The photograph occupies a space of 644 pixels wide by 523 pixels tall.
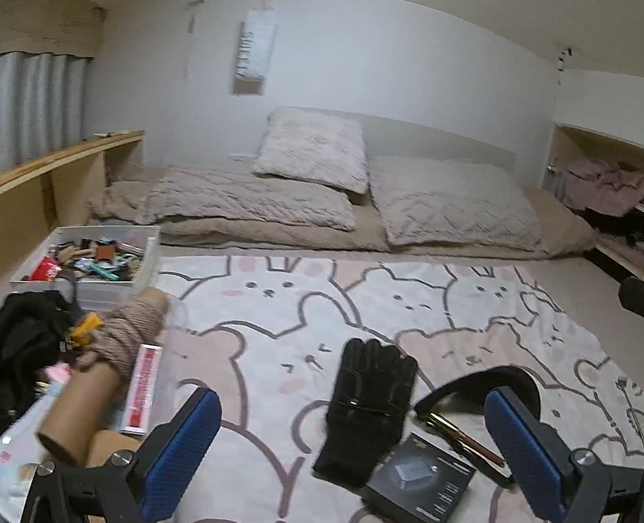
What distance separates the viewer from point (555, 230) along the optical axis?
3.475ft

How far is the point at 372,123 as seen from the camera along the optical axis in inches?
48.70

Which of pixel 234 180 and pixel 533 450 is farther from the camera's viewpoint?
pixel 234 180

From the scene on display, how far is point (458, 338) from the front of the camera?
0.607 metres

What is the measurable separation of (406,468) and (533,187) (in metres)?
1.594

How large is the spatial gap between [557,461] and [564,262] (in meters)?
1.355

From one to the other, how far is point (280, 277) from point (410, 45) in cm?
110.8

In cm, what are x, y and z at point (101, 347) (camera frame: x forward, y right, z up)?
(20.3, -17.9, -6.2)

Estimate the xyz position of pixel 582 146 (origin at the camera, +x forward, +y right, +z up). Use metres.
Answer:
(1.262, 1.440, 0.724)

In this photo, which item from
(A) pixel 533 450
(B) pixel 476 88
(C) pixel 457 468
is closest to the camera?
(A) pixel 533 450

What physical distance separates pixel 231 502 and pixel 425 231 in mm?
909

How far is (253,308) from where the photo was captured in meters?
0.652

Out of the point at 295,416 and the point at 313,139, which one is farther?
the point at 313,139

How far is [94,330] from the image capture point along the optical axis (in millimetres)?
218

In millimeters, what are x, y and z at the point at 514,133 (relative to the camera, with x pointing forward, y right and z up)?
(1289, 938, 680)

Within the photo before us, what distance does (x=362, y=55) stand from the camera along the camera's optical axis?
3.591 ft

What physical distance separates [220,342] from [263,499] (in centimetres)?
31.2

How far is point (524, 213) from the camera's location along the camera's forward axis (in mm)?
1049

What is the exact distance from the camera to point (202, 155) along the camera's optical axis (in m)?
1.216

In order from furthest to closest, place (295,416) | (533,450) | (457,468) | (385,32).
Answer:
(385,32), (295,416), (457,468), (533,450)

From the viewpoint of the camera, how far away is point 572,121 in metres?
1.127

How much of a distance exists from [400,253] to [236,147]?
78.8cm

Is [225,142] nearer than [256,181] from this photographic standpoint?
No
